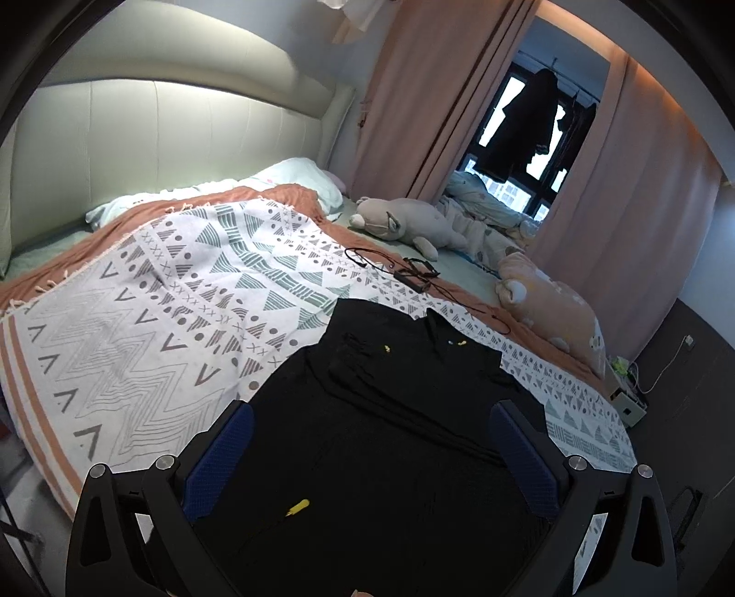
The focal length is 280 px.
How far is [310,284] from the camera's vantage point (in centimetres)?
64.1

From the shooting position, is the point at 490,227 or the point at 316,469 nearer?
the point at 316,469

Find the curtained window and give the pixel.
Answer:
[542,166]

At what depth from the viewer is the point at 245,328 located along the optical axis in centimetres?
43.7

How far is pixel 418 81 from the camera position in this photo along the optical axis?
1.135 m

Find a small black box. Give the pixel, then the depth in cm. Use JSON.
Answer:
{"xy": [413, 280], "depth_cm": 89.3}

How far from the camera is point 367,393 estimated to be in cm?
41.9

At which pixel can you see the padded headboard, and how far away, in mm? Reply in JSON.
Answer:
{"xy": [161, 129], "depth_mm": 480}

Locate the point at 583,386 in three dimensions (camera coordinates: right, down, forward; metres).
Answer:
(0.761, 0.241, 0.771)

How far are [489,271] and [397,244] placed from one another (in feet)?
1.967

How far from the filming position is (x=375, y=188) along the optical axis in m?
1.523

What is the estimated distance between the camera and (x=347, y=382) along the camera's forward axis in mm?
420

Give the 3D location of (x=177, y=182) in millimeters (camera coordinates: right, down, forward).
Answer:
(-580, -413, 633)

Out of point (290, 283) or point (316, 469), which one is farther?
point (290, 283)

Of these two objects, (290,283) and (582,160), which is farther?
(582,160)

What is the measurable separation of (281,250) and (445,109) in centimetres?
124.1

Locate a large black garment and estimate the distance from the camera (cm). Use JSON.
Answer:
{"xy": [391, 413], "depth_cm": 40.3}

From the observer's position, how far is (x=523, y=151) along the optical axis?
4.744ft

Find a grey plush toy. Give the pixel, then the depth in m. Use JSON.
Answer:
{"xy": [404, 221], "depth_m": 1.131}

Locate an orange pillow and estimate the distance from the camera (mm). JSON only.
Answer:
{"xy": [547, 303], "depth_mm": 978}

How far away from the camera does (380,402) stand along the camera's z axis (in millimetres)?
414

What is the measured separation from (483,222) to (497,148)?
558 mm

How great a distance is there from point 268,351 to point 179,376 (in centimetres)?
14.8
